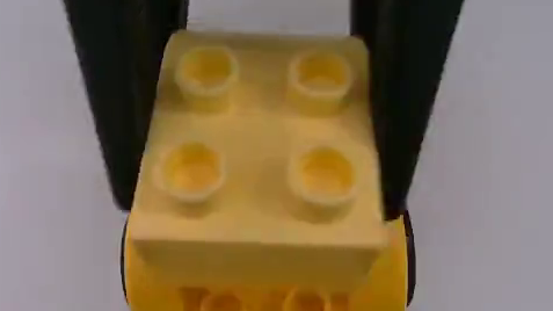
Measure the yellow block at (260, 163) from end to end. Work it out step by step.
Real size ≈ 3.9 cm
Endpoints: (256, 288), (265, 37)
Size in pixels = sqrt((265 - 256)^2 + (288 - 37)^2) = 251 px
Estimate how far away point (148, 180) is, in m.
0.06
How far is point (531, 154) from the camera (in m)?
0.14
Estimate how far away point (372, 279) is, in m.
0.09
